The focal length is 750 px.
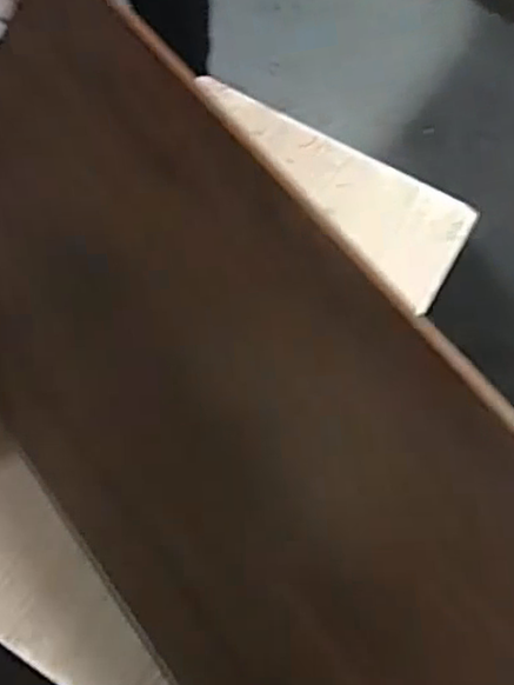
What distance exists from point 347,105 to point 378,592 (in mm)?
2012

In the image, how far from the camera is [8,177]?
0.67 meters

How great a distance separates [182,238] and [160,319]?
0.07m

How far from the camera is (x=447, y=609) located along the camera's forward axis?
551 mm

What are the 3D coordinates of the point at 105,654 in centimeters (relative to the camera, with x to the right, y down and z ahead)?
(-13.7, 27.9, 67.7)

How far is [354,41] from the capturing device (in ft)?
7.75

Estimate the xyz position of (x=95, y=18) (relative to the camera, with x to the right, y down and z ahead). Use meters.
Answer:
(-0.128, -0.256, 0.574)

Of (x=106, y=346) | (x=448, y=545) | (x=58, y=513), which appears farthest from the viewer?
(x=58, y=513)

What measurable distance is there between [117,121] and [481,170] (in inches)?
77.00

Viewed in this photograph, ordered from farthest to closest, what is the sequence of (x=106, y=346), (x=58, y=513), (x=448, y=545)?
(x=58, y=513) > (x=106, y=346) > (x=448, y=545)

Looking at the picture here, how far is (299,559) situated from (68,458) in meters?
0.22

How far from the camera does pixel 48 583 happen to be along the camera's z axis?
69.3 centimetres

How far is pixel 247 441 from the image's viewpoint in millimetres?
607

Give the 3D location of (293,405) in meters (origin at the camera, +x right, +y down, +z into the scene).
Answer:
(0.027, 0.049, 0.595)

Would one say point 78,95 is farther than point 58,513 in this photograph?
No

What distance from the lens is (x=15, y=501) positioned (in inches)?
28.01

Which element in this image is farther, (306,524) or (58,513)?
(58,513)

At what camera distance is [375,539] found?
0.58 metres

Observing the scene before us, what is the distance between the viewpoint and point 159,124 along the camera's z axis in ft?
2.00

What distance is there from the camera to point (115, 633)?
0.68 metres

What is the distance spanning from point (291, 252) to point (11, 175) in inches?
11.50

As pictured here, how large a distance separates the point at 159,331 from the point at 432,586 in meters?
0.28

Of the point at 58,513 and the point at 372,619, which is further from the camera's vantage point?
the point at 58,513
